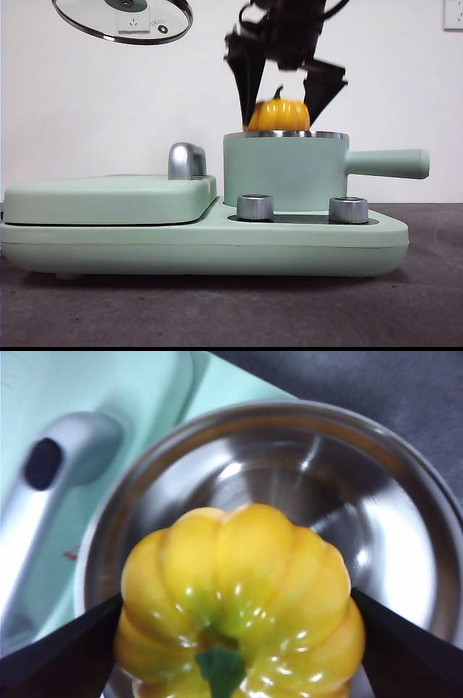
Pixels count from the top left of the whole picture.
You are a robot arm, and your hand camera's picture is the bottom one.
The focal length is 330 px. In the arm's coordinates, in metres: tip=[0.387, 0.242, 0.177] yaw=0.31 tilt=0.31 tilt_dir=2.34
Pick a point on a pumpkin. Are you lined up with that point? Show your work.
Pumpkin: at (239, 590)
Where the gripper would land: (239, 601)
Offset right in the picture ≈ 0.004 m
Offset up in the picture ≈ 0.016 m
Picture right, in the arm's axes = (cos(yaw), sin(yaw)) = (cos(0.31), sin(0.31)) = (0.952, 0.305)
Picture up, in the arm's axes = (-sin(yaw), cos(yaw)) = (-0.305, 0.952)
Move = offset right × picture right + offset up × picture up = 0.004 × (0.952, 0.305) + 0.016 × (-0.305, 0.952) = (-0.001, 0.016) m
New position = tip + move = (0.387, 0.242) + (-0.001, 0.016) = (0.386, 0.258) m
Distance to move = √((-0.001)² + 0.016²) = 0.016 m
Lined up (within 0.02 m)? 0.016 < 0.02, so yes
